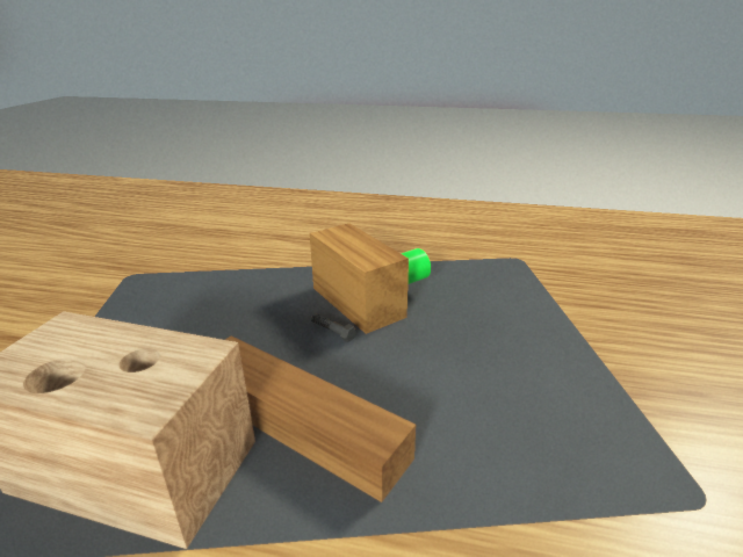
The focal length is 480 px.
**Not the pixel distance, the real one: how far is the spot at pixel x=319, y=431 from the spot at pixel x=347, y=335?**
9.1 centimeters

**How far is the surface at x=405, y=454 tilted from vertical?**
0 degrees

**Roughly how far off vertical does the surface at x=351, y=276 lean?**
0 degrees

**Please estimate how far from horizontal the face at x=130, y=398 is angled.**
0 degrees

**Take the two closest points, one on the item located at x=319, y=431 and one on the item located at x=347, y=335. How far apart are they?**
5.1 centimeters

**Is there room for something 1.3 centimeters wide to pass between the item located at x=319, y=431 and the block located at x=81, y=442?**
no

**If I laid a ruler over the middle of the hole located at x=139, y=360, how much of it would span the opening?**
1.5 centimeters

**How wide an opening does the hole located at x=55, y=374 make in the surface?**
2.0 centimeters

